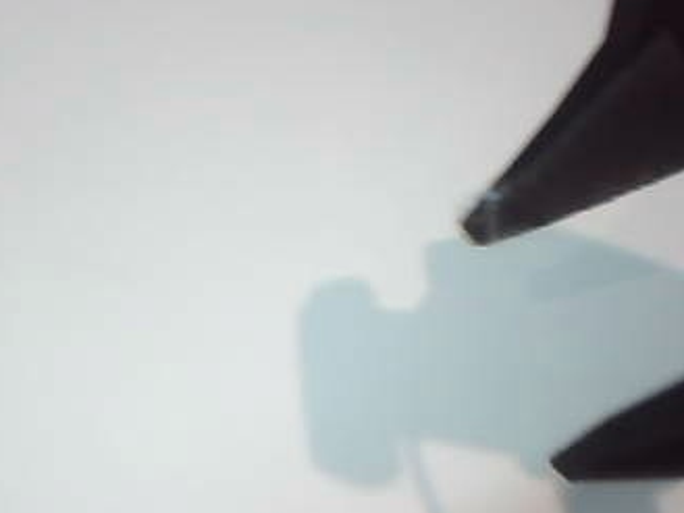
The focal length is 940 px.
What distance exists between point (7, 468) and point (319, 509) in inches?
3.90

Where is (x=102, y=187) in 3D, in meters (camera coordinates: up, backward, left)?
(0.027, -0.372, 0.094)

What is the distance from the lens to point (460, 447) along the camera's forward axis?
1.035ft

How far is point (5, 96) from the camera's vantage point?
398 millimetres

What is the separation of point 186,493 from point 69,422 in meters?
0.046

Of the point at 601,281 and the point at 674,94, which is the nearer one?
the point at 674,94

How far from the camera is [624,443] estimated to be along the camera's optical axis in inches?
7.90

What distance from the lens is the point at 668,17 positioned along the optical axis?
234 mm

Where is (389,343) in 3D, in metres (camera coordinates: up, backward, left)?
(-0.032, -0.341, -0.017)

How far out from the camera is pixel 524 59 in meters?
0.462

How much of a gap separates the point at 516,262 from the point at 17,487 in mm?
204

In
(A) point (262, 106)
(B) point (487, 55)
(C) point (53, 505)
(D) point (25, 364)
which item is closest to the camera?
(C) point (53, 505)

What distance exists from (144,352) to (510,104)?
0.210 meters

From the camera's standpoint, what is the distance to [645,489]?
31.5 cm

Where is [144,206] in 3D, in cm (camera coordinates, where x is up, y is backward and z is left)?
(1.9, -36.8, 7.7)

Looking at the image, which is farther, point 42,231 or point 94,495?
point 42,231

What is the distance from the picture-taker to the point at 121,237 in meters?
0.357

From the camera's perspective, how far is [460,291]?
0.361 metres

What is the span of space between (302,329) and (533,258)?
0.330 feet

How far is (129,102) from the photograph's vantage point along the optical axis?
0.406 meters

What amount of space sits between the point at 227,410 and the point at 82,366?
0.171 ft

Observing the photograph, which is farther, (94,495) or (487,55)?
(487,55)

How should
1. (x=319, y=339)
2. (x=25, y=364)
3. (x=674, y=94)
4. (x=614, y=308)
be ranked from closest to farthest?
(x=674, y=94)
(x=25, y=364)
(x=319, y=339)
(x=614, y=308)
